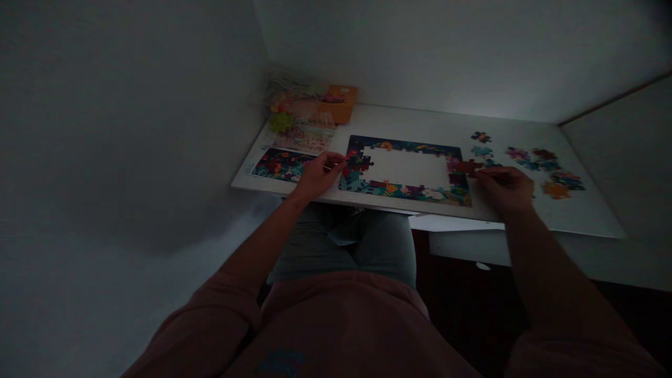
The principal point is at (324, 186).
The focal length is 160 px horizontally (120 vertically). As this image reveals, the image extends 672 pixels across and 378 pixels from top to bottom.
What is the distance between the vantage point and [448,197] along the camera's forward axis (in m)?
0.382

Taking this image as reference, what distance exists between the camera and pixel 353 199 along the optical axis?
0.377 meters

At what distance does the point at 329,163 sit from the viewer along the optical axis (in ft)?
1.219

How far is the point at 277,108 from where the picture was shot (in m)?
0.453

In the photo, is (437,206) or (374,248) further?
(374,248)

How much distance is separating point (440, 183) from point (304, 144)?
37.3cm

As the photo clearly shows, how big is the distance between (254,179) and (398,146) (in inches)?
15.79

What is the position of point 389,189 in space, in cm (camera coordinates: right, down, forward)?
(15.4, 0.8, 38.7)

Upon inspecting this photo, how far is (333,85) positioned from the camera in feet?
1.547

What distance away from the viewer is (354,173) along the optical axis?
0.404 metres

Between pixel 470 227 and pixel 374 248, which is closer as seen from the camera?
pixel 374 248

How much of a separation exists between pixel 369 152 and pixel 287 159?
0.220 meters

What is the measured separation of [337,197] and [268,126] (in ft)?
1.080

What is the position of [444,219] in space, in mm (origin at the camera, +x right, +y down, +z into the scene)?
(697, 254, 946)

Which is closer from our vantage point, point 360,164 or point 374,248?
point 360,164

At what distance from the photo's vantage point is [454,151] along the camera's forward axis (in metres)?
0.446

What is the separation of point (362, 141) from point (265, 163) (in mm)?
274

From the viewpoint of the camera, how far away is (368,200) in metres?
0.376

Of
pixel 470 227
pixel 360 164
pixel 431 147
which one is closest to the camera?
pixel 360 164

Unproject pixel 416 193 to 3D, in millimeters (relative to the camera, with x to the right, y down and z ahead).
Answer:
(215, 20, 383)

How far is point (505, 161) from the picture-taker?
42.8 cm

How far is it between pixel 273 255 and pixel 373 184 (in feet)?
0.951

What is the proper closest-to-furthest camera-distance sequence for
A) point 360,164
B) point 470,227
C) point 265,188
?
1. point 360,164
2. point 265,188
3. point 470,227
